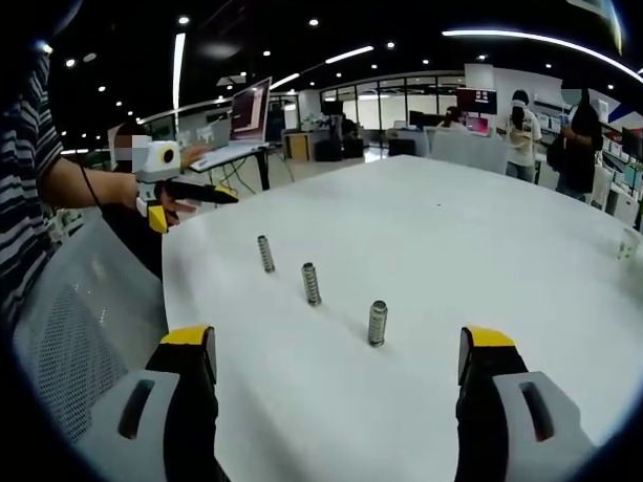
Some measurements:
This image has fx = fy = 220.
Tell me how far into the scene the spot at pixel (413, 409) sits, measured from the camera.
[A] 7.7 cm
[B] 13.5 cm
B
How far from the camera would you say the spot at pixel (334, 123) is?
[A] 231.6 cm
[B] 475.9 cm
B
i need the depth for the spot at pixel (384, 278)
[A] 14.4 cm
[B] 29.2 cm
B
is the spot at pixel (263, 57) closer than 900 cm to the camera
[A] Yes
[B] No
A
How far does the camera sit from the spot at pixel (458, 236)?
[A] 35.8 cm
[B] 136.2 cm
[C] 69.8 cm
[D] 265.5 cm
A
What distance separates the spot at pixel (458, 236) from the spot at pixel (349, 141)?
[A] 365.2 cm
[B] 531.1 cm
B
